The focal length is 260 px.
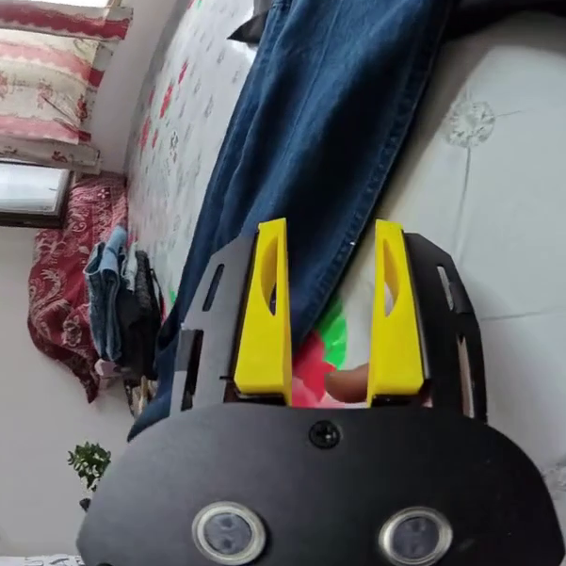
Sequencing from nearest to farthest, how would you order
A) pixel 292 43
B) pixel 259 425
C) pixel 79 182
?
pixel 259 425 < pixel 292 43 < pixel 79 182

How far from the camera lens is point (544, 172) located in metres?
0.076

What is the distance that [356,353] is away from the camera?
0.176m

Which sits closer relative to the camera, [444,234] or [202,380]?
[202,380]

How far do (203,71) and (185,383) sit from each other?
620 millimetres

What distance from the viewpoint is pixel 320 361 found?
0.204m

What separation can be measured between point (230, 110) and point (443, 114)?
0.311 meters

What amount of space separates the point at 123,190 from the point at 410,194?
1.844 metres

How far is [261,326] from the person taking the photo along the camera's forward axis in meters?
0.079

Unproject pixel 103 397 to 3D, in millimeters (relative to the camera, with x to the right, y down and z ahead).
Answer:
(-1111, 750, 1396)

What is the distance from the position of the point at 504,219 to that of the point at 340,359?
0.456 ft

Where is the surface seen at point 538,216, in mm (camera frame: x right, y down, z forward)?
(116, -25, 83)

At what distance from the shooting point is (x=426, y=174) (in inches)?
4.96

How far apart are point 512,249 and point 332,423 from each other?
0.376ft

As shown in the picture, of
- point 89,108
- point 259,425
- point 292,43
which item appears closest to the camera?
point 259,425

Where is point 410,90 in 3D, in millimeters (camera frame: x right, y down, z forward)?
(71, -106, 112)

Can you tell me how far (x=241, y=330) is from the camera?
8.1 cm

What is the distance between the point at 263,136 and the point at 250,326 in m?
0.182

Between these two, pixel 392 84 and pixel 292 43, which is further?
pixel 292 43

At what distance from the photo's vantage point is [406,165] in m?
0.136

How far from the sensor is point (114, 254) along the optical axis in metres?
0.772

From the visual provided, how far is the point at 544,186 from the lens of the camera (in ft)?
0.255
